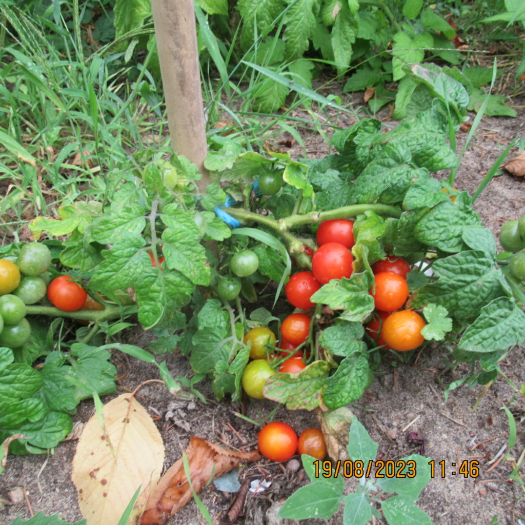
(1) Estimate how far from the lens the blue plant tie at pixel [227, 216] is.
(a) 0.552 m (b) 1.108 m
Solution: a
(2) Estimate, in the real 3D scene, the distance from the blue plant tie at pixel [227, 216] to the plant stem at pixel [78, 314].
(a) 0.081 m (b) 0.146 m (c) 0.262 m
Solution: b
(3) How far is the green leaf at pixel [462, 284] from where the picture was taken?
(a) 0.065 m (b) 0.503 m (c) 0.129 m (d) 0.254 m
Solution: b
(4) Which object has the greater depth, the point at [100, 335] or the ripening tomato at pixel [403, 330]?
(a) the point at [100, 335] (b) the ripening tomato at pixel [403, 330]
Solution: a
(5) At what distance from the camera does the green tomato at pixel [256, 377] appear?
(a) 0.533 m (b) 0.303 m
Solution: a
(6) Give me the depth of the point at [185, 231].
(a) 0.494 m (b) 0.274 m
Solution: a
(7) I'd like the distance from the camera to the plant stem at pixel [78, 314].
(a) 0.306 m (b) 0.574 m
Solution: b
